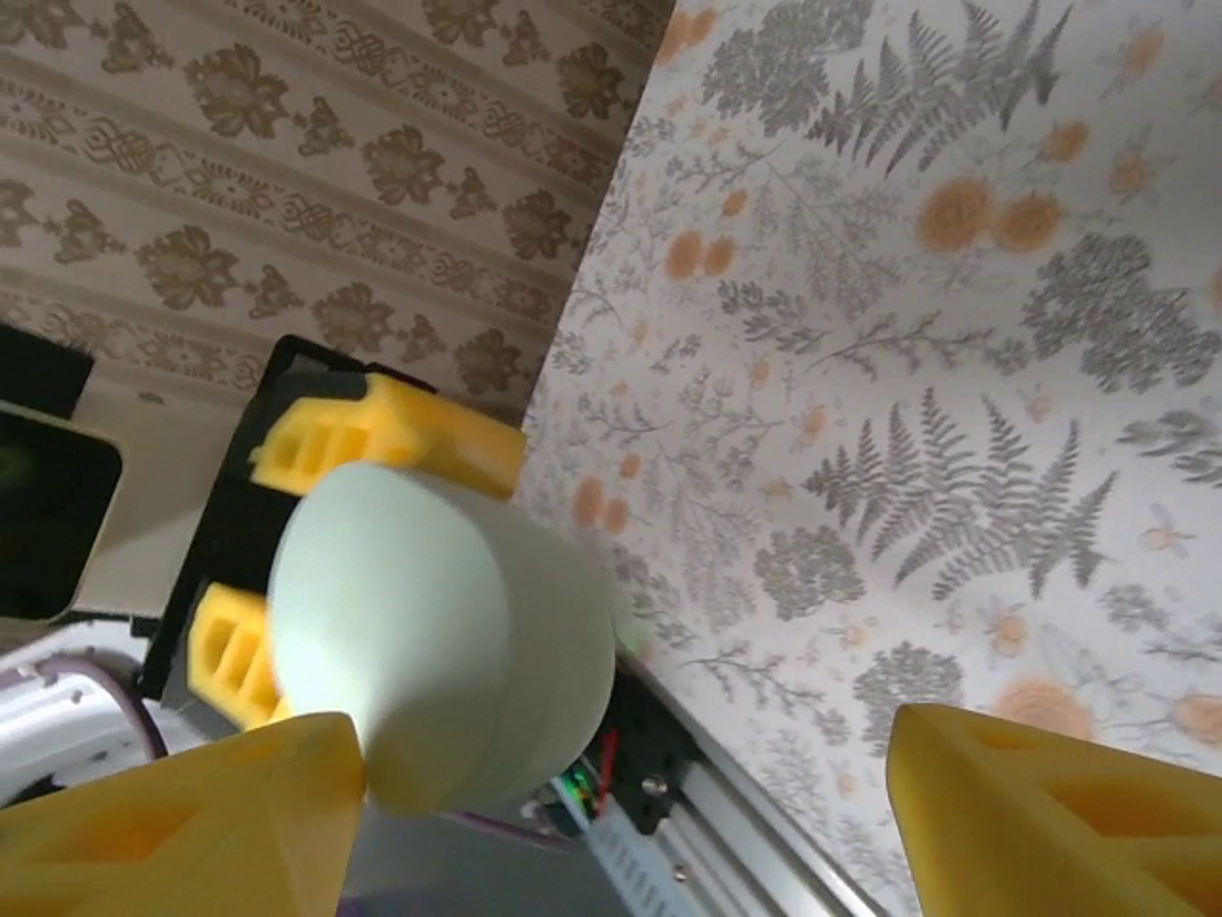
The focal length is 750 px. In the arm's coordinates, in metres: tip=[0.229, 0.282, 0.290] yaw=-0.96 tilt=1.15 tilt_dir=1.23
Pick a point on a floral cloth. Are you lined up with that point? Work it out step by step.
Floral cloth: at (875, 419)
Where the gripper would land if lowered straight down: (626, 742)
Offset right in the image ≈ -0.119 m (measured in the arm's xy plane; from this camera angle, the point appears right of the landing spot)
Offset up in the image ≈ 0.170 m
Image right, in the arm's axes = (cos(yaw), sin(yaw)) = (cos(-0.96), sin(-0.96)) = (0.574, -0.819)
Image up, in the arm's axes = (-sin(yaw), cos(yaw)) = (0.819, 0.574)
Move = offset right · image right + offset up · image up = -0.119 · (0.574, -0.819) + 0.170 · (0.819, 0.574) = (0.071, 0.195) m
Goal = tip + move = (0.229, 0.282) + (0.071, 0.195) = (0.300, 0.477) m
Length of the move = √(0.071² + 0.195²) = 0.208 m
Lined up (within 0.02 m)? 0.208 ≥ 0.02, so no
